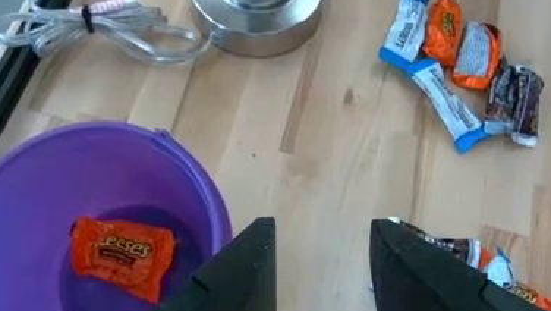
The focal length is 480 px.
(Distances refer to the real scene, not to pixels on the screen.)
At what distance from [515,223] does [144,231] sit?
0.984 feet

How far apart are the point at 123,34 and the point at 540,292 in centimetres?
40.5

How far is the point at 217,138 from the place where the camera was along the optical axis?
408 millimetres

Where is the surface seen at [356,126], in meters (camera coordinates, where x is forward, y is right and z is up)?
(0.417, 0.072, 0.025)

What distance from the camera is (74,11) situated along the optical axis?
0.401m

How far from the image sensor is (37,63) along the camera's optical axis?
0.426m

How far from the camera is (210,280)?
74 mm

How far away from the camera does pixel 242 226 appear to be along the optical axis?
0.381 m

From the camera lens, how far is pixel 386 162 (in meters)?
0.406

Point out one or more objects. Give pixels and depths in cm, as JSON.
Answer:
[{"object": "purple cup", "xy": [2, 201], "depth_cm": 28.0}]

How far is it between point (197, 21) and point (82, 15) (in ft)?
0.320

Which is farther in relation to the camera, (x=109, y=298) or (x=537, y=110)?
(x=537, y=110)

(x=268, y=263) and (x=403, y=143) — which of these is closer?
(x=268, y=263)

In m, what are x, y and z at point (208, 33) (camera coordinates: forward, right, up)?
(0.430, -0.060, 0.110)

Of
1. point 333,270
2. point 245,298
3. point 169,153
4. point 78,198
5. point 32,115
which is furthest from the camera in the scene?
point 32,115

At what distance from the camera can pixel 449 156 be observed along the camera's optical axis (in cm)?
41.0

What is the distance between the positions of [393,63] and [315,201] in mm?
146

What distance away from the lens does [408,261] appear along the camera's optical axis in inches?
3.20
